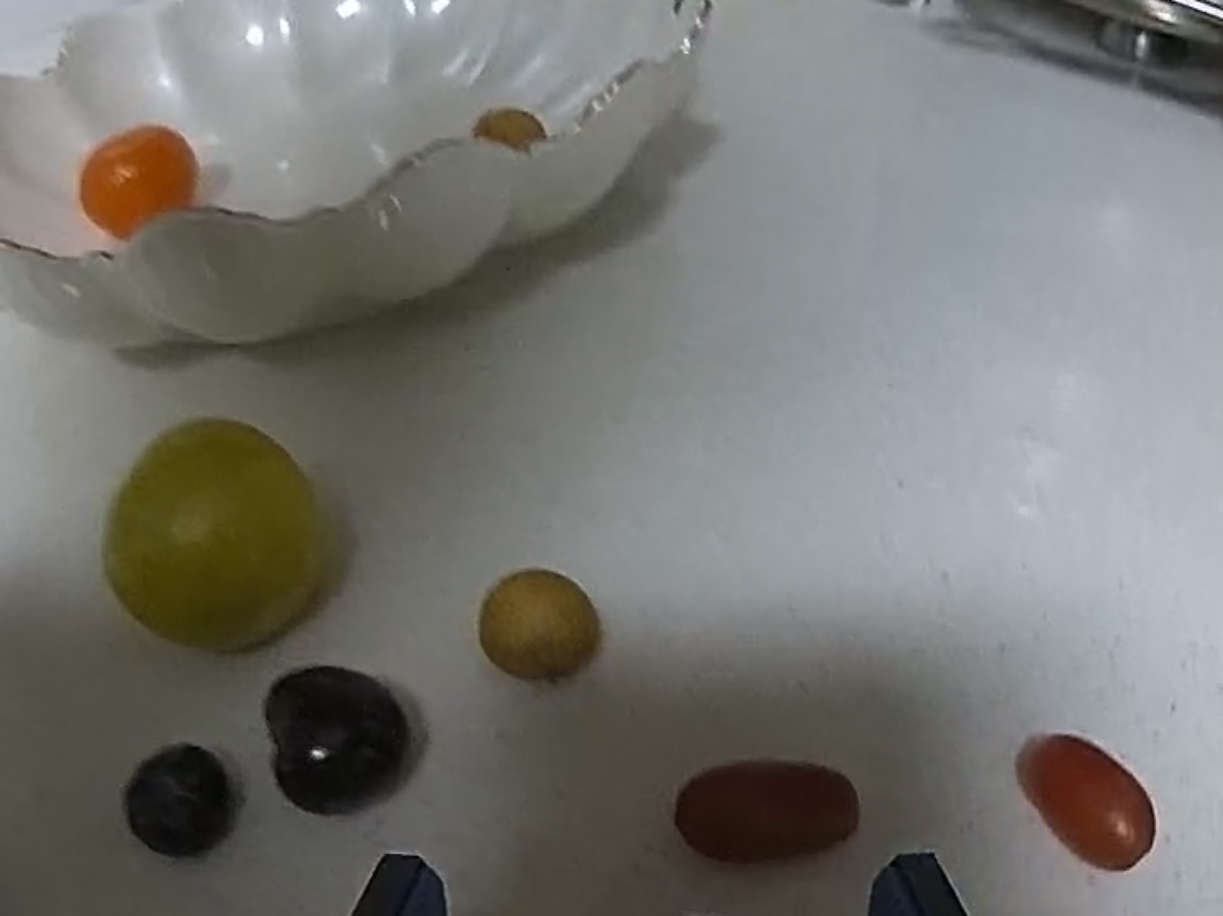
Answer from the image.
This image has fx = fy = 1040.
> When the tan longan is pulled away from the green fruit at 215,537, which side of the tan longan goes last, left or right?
left
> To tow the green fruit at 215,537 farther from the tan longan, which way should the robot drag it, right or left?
left
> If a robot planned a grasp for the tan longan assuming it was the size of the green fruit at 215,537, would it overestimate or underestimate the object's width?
overestimate
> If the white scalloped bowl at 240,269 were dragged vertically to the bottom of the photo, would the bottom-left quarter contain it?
yes
